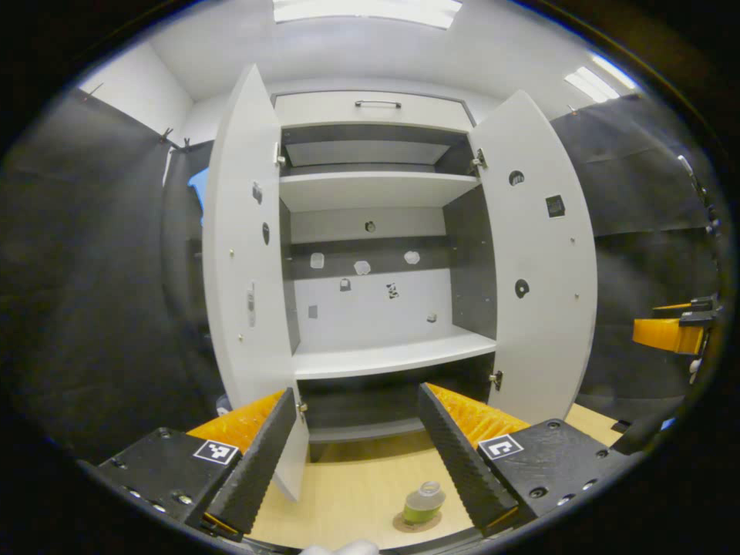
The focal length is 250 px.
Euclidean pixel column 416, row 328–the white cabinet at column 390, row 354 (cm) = 22
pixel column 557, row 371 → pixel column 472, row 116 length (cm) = 68
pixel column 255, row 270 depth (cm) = 28
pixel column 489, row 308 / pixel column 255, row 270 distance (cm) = 51
